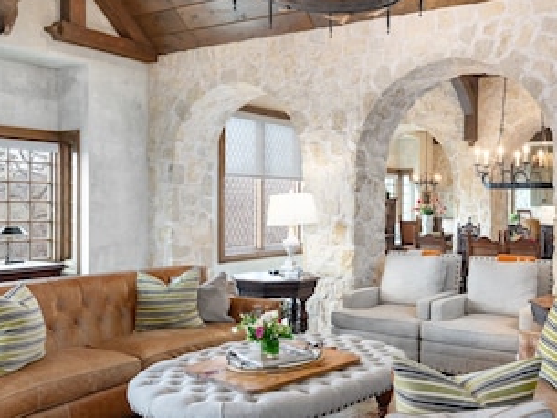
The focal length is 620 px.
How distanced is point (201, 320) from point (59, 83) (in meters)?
3.67

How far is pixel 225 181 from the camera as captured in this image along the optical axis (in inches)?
340

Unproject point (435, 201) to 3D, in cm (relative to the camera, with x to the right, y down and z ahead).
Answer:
(324, -15, 1239)

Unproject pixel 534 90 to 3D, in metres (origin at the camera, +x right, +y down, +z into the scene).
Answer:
(2.02, -0.94, 4.60)

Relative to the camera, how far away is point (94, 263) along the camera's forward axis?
22.4 ft

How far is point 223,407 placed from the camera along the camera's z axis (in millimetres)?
2740

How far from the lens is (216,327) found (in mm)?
4477

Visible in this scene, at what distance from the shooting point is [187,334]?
4275 mm

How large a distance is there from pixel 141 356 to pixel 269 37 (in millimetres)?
3581

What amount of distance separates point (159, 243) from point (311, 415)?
15.6 feet

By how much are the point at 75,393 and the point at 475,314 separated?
2.81 m

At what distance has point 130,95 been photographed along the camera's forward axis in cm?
720

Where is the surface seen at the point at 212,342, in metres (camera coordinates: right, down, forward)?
(-0.41, 0.87, 4.23)

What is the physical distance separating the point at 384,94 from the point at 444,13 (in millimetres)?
888

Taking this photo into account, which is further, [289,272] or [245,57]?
[245,57]

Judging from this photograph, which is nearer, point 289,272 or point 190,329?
point 190,329

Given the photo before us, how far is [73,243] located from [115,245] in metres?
0.40

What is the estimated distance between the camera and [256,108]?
348 inches

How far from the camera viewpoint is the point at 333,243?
590 cm

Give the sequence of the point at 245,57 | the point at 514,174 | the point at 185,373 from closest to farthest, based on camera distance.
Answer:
the point at 185,373, the point at 245,57, the point at 514,174

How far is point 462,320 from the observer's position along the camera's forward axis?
4486 mm

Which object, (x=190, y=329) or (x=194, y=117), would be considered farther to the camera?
(x=194, y=117)

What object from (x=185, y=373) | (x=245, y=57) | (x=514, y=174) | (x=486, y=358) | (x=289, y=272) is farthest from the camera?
(x=514, y=174)
